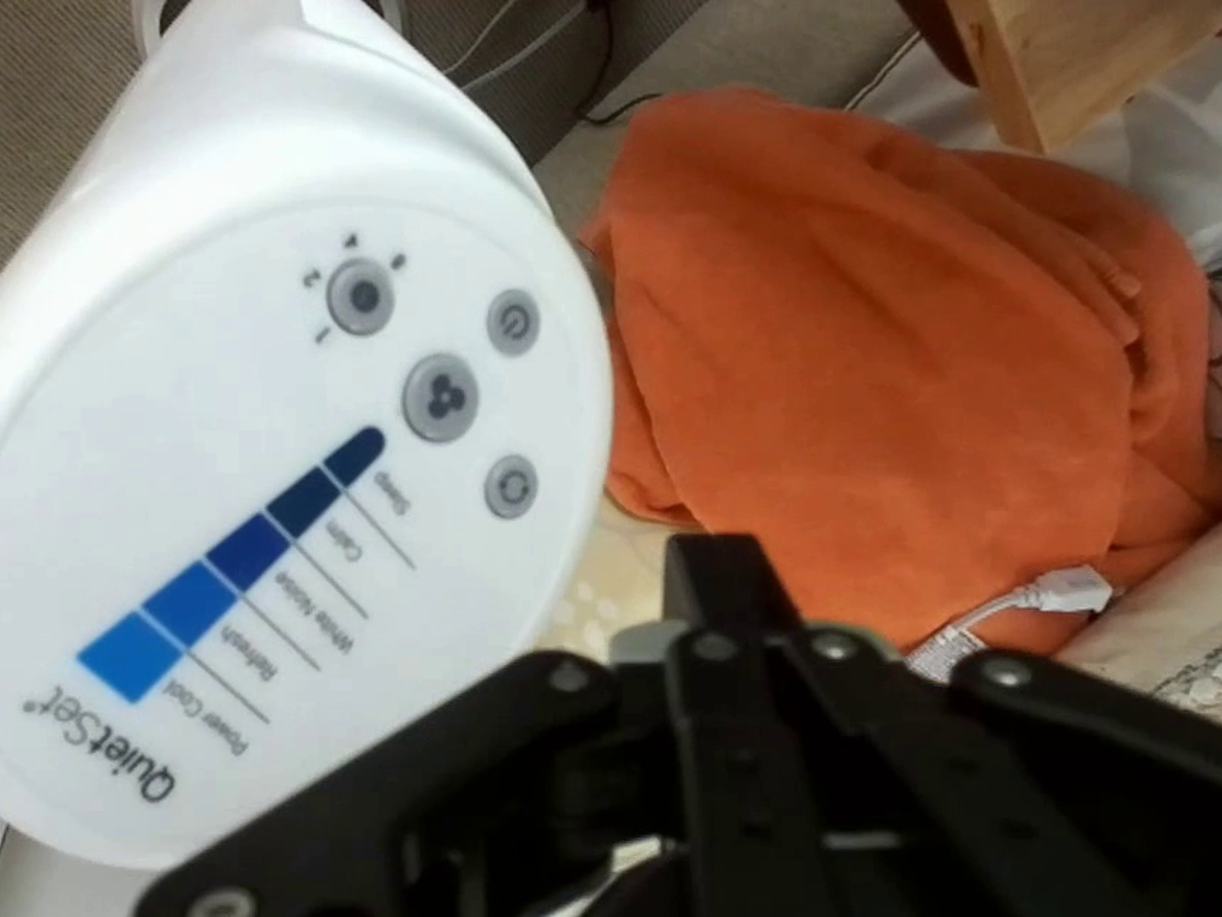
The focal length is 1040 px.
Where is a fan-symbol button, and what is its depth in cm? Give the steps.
Position in the image: (443, 396)
Opposite edges: (440, 354), (440, 442)
Size in the image = 442 − 354 = 88 px
True size ≈ 1.6 cm
Distance = focal length × true size / size in the image = 1040 × 1.6 / 88 = 18.9 cm
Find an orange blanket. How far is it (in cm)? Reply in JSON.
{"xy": [877, 358], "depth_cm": 52.3}
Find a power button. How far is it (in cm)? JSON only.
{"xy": [514, 320], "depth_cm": 19.6}
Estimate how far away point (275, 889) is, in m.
0.087
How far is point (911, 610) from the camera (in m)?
0.559
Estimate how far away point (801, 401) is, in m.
0.529
